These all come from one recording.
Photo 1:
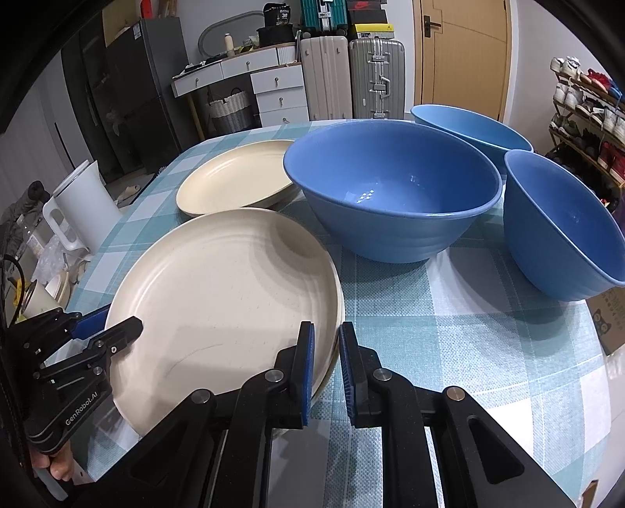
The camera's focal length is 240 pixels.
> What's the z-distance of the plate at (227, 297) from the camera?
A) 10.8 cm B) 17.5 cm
B)
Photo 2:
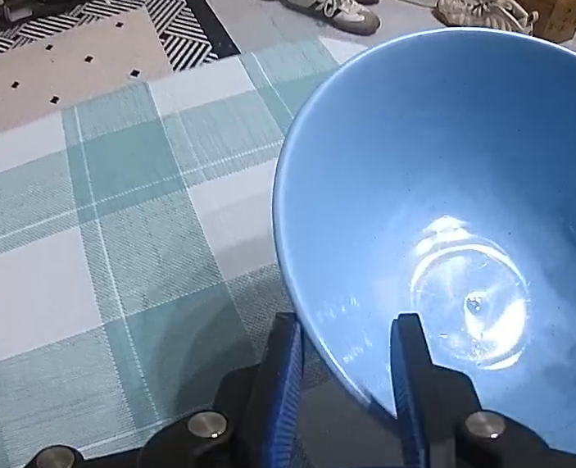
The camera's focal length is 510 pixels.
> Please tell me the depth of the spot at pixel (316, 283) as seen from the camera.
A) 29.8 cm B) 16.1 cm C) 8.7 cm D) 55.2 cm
B)
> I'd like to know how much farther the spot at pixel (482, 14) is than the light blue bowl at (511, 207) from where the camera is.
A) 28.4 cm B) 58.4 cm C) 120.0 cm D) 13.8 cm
C)
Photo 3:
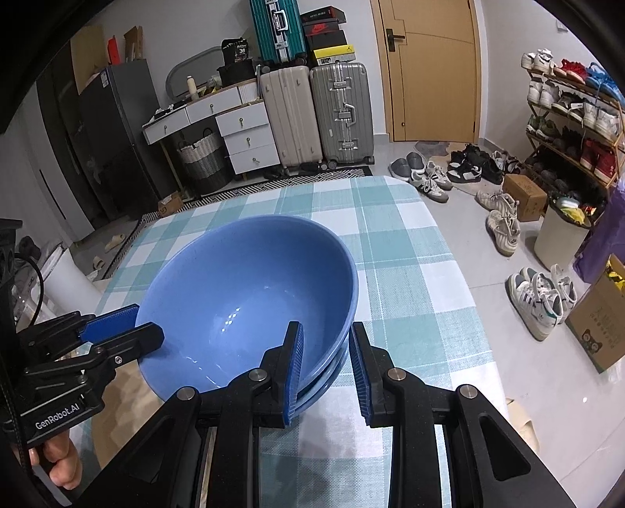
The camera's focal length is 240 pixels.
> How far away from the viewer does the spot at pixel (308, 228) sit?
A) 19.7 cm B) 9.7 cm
A)
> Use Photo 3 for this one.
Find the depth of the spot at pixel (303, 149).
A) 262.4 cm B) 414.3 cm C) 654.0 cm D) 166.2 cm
D)
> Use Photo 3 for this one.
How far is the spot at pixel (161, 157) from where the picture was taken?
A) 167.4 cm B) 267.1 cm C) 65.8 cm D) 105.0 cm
A)
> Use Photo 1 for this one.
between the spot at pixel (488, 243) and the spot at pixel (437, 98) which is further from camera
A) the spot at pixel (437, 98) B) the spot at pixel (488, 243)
A)
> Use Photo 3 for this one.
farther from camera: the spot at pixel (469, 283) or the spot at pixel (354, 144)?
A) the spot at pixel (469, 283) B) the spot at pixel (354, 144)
B)
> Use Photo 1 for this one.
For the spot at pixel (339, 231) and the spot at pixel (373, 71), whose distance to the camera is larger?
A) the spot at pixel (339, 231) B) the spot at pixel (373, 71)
B)
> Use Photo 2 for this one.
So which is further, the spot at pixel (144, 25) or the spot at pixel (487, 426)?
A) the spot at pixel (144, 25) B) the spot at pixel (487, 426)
A)
